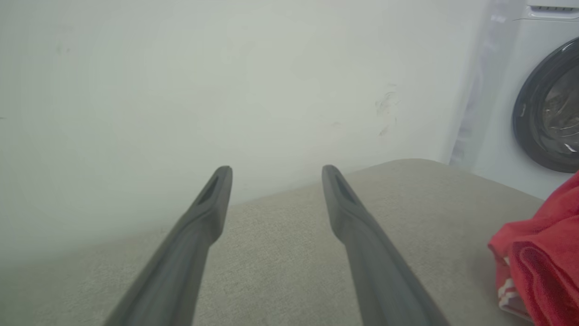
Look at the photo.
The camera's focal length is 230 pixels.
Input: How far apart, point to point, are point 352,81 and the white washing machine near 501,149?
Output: Approximately 732 mm.
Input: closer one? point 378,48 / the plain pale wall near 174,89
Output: Going with the plain pale wall near 174,89.
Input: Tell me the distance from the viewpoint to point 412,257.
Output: Approximately 268 mm.
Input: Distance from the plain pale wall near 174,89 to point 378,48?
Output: approx 523 mm
